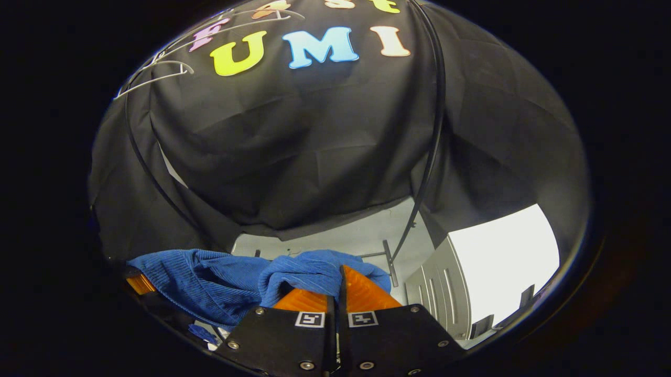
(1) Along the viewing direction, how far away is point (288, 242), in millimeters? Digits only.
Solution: 1013
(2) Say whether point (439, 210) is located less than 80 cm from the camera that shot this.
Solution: No
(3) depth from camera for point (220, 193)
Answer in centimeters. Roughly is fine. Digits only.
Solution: 80
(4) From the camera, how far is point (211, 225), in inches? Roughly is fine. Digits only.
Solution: 32
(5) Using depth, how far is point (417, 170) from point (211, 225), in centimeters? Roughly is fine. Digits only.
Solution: 138
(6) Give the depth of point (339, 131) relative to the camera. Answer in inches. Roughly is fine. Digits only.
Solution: 31
